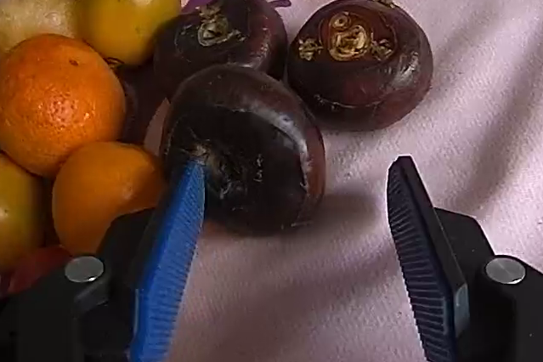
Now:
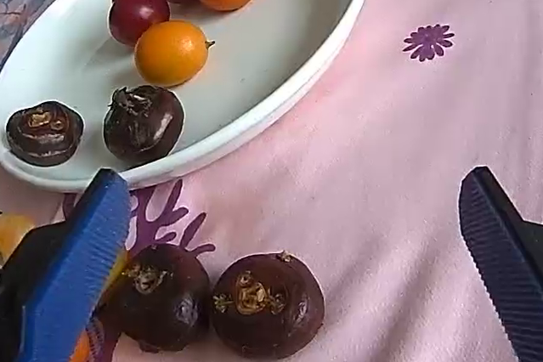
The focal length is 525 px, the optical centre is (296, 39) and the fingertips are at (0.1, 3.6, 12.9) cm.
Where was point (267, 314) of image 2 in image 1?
[369, 62]
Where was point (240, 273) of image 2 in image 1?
[333, 15]
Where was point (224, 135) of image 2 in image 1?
out of view
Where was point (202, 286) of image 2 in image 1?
[279, 38]
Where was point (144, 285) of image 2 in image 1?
[207, 36]
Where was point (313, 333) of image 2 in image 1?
[419, 96]
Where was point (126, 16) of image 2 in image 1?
out of view
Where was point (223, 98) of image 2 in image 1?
out of view
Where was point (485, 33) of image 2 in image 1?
out of view
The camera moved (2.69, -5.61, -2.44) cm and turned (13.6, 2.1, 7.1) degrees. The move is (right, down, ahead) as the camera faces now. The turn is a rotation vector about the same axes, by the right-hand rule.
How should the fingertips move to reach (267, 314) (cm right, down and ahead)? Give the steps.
Same point in image 1: (369, 62)
Lens distortion: too large to triangulate
Estimated depth ≈ 15.8 cm
Right of the camera ≈ -1.0 cm
Down from the camera ≈ 9.2 cm
Offset = (right, down, depth) - fingertips = (-1.0, 9.2, 15.8) - (0.1, 3.6, 12.9) = (-1.1, 5.6, 2.9) cm
Would the fingertips close on that exact spot? no
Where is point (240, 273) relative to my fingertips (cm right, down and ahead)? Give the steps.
Same point in image 1: (333, 15)
Lens distortion: too large to triangulate
Estimated depth ≈ 17.5 cm
Right of the camera ≈ -2.0 cm
Down from the camera ≈ 8.4 cm
Offset = (right, down, depth) - fingertips = (-2.0, 8.4, 17.5) - (0.1, 3.6, 12.9) = (-2.1, 4.8, 4.6) cm
Would the fingertips close on that exact spot? no
